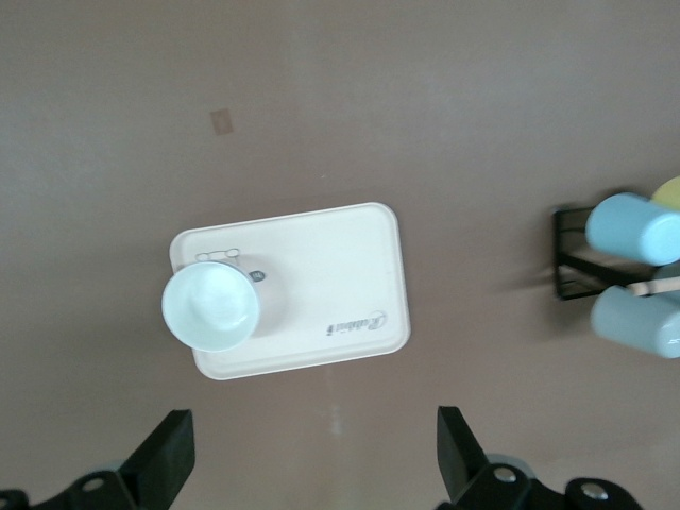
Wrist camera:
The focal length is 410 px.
### To blur out the light blue cup at (633, 225) for privacy, which half of the image should I blur, left or right?
A. left
B. right
B.

### Where should a text box go to avoid covering the light blue cup at (633, 225), right or left?
A. right
B. left
B.

### If the robot turns its camera a little to the right, does the white cup at (209, 306) move toward the middle of the view?
A. no
B. yes
A.

### If the image centre were the origin and the x-axis pointed left, would the rack at (567, 254)'s x value be positive or negative?
A. negative
B. positive
A.

### Would turning the camera to the left make the rack at (567, 254) drift toward the edge of the frame?
A. no
B. yes
B.

